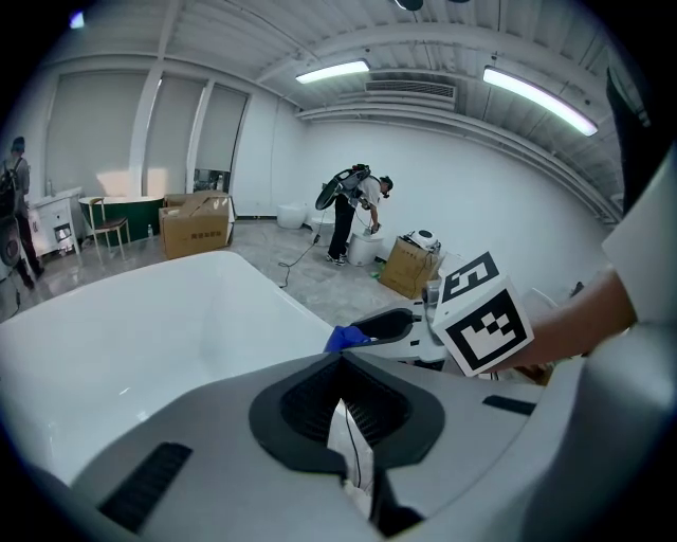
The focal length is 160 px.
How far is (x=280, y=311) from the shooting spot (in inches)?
20.40

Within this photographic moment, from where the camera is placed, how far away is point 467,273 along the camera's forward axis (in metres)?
0.129

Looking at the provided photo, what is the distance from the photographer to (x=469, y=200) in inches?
78.58

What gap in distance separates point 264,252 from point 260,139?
2.603 m

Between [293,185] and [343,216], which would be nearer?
[343,216]

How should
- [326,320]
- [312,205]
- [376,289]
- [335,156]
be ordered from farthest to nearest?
[312,205], [335,156], [376,289], [326,320]

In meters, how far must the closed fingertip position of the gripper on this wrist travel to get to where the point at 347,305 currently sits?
1.504

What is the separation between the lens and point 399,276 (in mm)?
2111

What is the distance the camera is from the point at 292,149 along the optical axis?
10.404 ft

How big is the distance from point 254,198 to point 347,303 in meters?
3.160

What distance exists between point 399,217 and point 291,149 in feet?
9.645

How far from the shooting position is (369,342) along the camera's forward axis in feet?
0.580

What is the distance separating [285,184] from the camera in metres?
3.510

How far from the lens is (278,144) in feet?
9.491

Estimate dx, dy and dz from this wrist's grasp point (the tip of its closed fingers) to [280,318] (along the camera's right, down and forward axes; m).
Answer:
(-0.207, 0.107, 0.408)

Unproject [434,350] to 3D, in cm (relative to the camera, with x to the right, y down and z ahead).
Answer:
(8.7, 7.3, 12.5)

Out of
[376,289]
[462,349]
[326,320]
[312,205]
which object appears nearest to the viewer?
[462,349]

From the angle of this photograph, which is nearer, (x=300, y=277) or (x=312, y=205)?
(x=300, y=277)

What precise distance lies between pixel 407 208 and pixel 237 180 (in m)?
3.346

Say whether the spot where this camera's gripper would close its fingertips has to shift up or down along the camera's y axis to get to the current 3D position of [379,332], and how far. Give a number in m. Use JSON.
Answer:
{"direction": "down", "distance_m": 0.036}

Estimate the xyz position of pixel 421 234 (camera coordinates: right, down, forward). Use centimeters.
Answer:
(109.3, -49.1, 196.4)

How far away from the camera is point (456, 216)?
2.163 meters

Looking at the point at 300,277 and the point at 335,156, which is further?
the point at 335,156

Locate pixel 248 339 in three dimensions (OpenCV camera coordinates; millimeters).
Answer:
(-379, 283, 587)

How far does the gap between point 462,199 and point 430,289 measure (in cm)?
288.9

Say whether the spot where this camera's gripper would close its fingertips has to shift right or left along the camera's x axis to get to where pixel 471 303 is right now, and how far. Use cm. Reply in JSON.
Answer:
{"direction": "right", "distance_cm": 8.8}

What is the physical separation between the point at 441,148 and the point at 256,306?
3.245 meters
